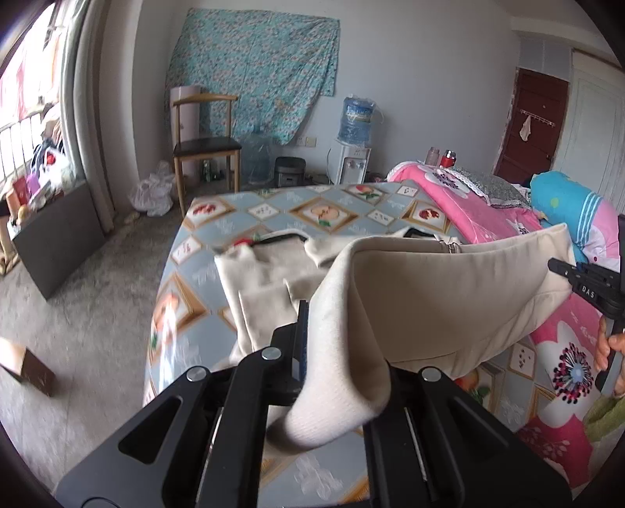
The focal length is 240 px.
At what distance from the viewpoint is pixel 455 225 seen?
58.0 cm

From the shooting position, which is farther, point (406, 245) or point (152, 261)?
point (152, 261)

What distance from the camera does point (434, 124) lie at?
78.65 inches

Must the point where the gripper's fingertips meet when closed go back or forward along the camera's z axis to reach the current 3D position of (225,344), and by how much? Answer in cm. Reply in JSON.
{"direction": "forward", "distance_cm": 14.4}

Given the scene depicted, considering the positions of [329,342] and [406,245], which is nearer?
[329,342]

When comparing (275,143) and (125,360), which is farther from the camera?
(275,143)

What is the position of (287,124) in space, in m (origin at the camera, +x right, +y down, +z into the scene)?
(-0.213, -1.013, 1.768)

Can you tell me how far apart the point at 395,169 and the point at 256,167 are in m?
1.204

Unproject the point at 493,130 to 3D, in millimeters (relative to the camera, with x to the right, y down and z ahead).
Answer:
(2262, -1490, 2109)

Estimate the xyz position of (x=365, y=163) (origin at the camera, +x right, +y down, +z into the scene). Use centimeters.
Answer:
(43.8, -71.8, 190.6)

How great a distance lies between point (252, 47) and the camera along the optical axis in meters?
1.315

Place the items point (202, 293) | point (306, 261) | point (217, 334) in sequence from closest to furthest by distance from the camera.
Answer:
1. point (217, 334)
2. point (202, 293)
3. point (306, 261)

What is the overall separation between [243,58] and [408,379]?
2.068 metres

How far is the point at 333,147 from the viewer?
1.956 metres

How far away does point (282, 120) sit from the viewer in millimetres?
1757

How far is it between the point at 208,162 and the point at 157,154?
433mm

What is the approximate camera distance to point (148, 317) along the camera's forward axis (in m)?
0.762

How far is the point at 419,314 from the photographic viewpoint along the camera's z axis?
138 millimetres

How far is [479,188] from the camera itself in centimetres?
78.6

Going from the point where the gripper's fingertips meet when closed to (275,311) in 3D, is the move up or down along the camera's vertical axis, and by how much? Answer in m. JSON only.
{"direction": "down", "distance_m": 0.047}

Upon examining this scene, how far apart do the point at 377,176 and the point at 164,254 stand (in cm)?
193.7

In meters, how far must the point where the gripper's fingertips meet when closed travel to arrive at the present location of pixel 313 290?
0.222

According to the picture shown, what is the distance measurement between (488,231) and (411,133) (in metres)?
1.875

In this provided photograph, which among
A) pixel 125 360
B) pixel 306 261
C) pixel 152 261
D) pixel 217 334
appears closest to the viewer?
pixel 217 334

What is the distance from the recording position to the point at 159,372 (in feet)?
0.763

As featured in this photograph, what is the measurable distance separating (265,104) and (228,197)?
1.471 meters

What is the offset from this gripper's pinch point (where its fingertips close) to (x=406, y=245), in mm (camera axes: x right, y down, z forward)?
(61, -37, 18)
